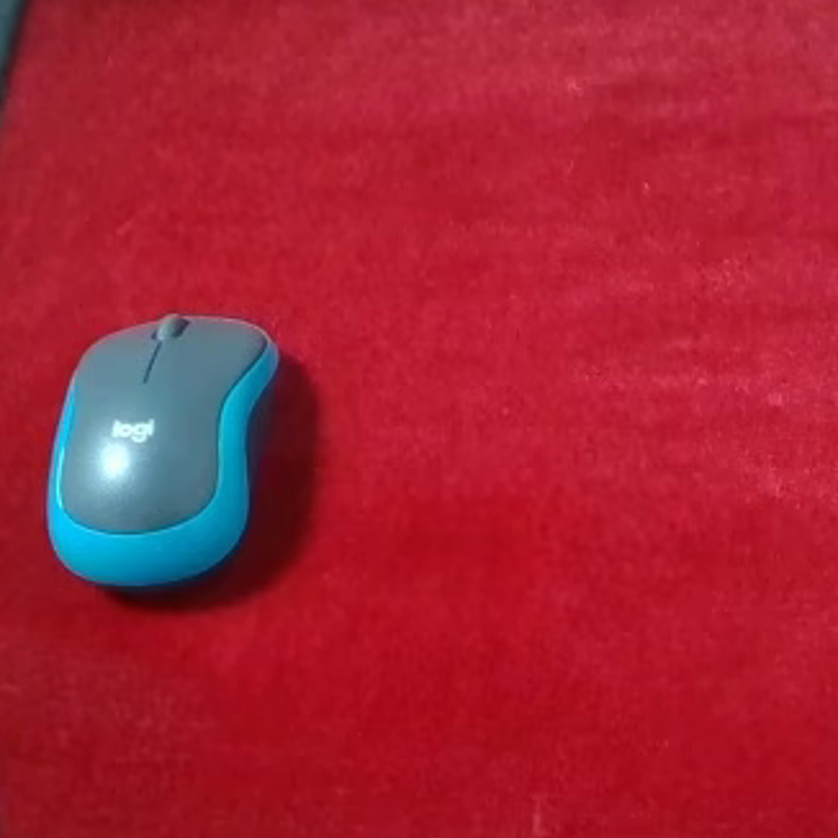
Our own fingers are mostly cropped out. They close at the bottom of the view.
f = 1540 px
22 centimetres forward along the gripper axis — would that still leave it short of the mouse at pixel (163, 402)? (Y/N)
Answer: Y
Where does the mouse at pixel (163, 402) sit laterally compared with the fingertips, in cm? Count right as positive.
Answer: -10.2
